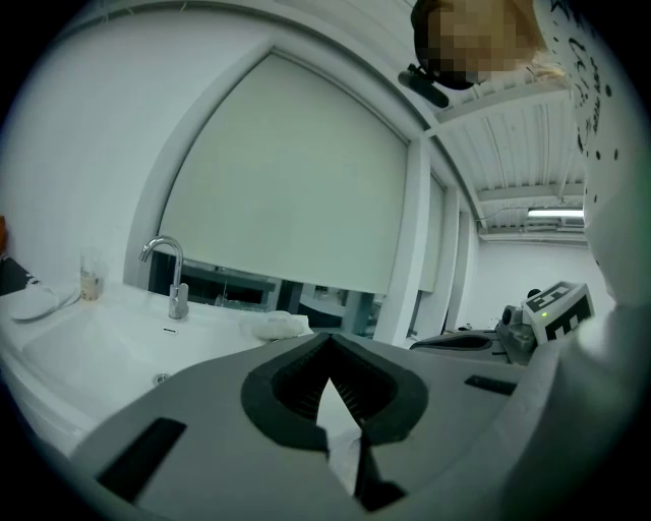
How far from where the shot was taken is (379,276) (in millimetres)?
1158

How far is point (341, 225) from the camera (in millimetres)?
941

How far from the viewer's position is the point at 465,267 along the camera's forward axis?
206.3 cm

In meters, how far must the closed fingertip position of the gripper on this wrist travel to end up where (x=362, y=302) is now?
1.459

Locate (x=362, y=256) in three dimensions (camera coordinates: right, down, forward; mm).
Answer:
(256, -12, 1051)

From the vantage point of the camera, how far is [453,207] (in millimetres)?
1707

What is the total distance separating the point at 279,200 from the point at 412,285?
1147 millimetres

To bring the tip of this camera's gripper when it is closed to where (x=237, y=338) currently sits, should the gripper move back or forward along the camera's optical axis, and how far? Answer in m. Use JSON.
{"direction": "forward", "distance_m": 0.311}

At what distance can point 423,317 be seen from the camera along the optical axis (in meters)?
1.759

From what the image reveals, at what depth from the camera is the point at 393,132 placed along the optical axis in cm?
118.3

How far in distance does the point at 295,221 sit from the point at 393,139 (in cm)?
129.8

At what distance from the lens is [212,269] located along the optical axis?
108.5cm

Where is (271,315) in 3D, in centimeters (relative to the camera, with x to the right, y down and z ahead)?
(-18.9, 19.7, 49.2)

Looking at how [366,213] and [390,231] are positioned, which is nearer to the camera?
[366,213]

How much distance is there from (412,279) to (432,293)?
96.9cm

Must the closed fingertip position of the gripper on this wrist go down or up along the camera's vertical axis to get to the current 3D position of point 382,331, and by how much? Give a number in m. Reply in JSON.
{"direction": "down", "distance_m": 0.554}

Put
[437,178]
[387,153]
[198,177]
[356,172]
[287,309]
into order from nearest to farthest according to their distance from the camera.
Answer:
[198,177] < [287,309] < [356,172] < [387,153] < [437,178]

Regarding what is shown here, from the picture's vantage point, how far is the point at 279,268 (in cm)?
76.9

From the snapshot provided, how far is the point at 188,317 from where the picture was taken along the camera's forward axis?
38.9cm

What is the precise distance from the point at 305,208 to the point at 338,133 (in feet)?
2.032

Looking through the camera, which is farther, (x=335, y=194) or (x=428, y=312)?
(x=428, y=312)

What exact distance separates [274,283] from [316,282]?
1.883 ft

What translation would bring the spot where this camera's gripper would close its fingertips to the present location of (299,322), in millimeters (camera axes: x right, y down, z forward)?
(-103, 175, 412)

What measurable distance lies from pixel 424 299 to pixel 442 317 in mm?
337

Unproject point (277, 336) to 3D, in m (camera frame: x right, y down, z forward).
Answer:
(-0.159, 0.254, 0.456)

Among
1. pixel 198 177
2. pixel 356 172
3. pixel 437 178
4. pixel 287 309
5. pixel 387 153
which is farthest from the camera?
pixel 437 178

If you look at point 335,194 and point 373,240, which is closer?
point 335,194
